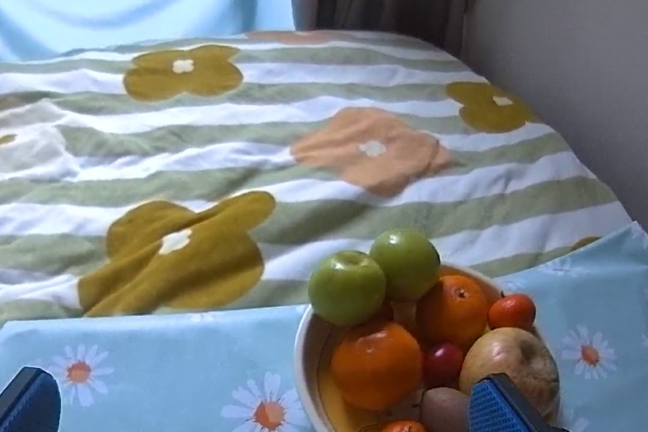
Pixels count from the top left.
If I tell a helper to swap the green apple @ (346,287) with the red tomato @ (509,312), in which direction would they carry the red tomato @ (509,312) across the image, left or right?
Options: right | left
left

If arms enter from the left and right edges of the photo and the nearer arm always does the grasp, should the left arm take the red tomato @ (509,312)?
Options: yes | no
no

